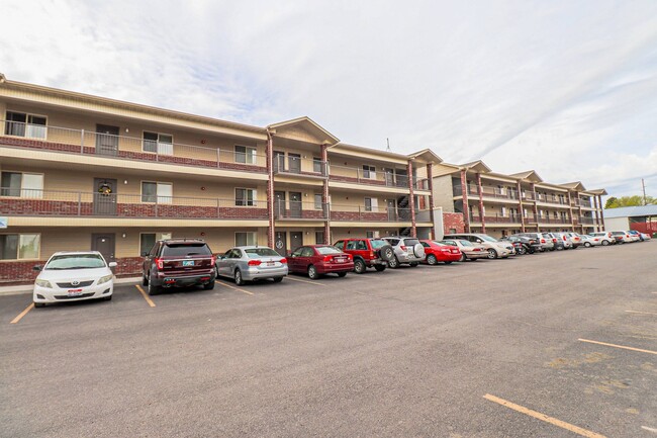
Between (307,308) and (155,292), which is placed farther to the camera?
(155,292)

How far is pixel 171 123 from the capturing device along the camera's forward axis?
1722cm

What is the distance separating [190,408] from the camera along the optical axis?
10.4 feet

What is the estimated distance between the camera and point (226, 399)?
3.34 m

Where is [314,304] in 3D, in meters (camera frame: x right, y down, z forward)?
(-0.37, 2.30, 8.27)

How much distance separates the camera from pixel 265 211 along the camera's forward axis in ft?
66.8

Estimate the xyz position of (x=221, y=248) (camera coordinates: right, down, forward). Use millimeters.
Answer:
(-6822, 1875, 19750)

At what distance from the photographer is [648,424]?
107 inches

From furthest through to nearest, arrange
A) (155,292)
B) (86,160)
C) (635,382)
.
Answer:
1. (86,160)
2. (155,292)
3. (635,382)

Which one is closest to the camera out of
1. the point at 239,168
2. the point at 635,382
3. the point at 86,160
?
the point at 635,382

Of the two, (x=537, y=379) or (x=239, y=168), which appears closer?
(x=537, y=379)

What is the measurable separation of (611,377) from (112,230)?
783 inches

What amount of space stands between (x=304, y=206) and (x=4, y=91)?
16.4 meters

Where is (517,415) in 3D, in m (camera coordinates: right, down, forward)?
(1.79, 1.86, 2.93)

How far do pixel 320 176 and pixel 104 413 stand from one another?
1979 cm

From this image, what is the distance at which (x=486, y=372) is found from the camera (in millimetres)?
3867

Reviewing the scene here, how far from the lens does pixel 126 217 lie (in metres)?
15.5

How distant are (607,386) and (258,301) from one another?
7.49 metres

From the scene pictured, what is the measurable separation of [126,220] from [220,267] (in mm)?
5813

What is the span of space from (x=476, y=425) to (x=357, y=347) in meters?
2.32

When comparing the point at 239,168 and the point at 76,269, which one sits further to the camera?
the point at 239,168

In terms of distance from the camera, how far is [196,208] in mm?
17891

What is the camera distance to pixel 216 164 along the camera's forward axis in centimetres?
1923
